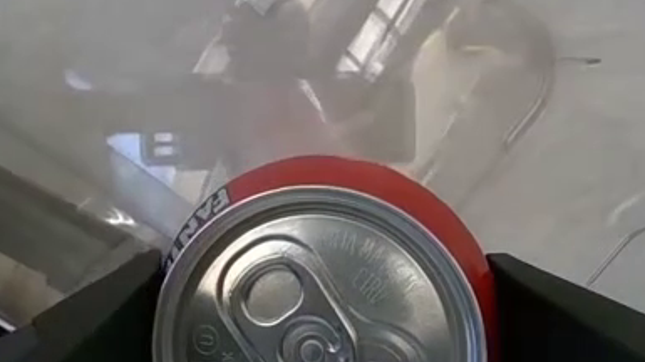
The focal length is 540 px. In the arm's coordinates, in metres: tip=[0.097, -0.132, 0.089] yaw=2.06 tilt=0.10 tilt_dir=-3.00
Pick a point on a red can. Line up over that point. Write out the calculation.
Red can: pixel (322, 334)
Spot straight below the gripper: (334, 281)
Error right in the picture ≈ -0.004 m
Error up in the picture ≈ -0.001 m
Picture right, in the arm's axes = (cos(yaw), sin(yaw)) = (cos(2.06), sin(2.06)) = (-0.470, 0.883)
Picture up, in the arm's axes = (-sin(yaw), cos(yaw)) = (-0.883, -0.470)
Move = error right * picture right + error up * picture up = -0.004 * (-0.470, 0.883) + (-0.001) * (-0.883, -0.470) = (0.003, -0.003) m
Goal = tip + move = (0.097, -0.132) + (0.003, -0.003) = (0.100, -0.135) m
Length of the move = sqrt(0.003^2 + (-0.003)^2) = 0.004 m
Lined up before the move (within 0.02 m)? 0.004 < 0.02, so yes
